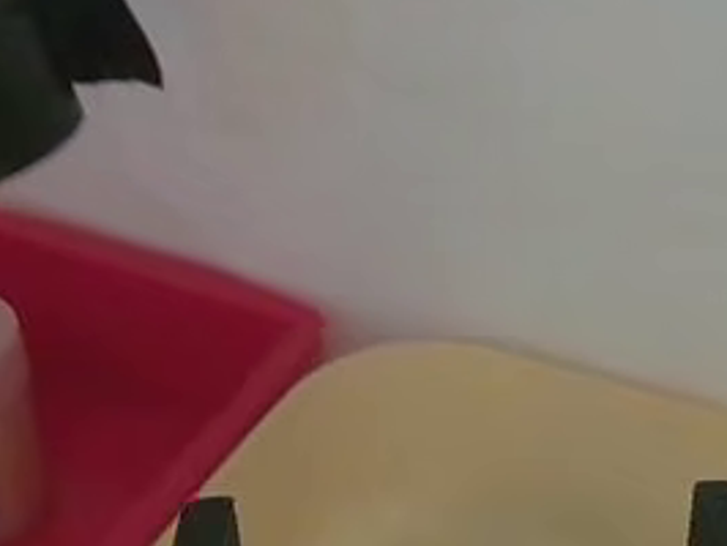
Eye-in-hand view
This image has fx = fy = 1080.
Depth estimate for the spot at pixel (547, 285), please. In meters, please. Roughly 0.358 m.
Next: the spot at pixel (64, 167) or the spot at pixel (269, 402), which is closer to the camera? It's the spot at pixel (269, 402).
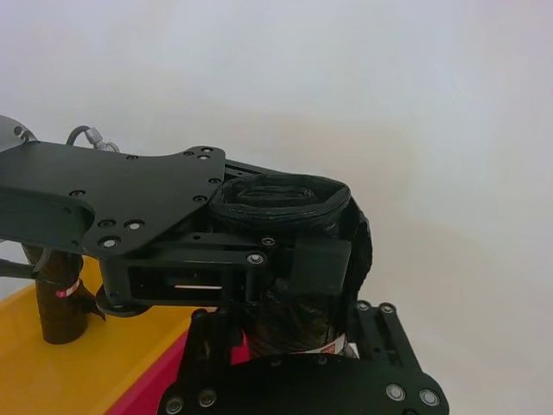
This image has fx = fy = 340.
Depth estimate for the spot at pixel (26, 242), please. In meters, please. Roughly 0.127 m.
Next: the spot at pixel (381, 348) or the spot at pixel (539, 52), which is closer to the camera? It's the spot at pixel (381, 348).
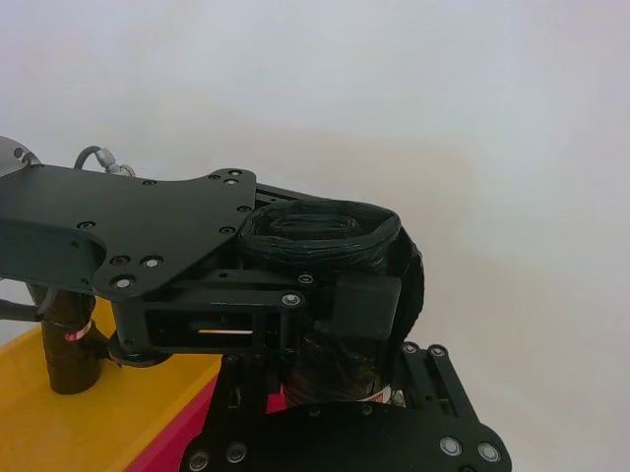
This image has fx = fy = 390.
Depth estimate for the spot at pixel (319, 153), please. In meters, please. Roughly 0.280 m.
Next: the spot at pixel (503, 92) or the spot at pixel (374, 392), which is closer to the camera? It's the spot at pixel (374, 392).
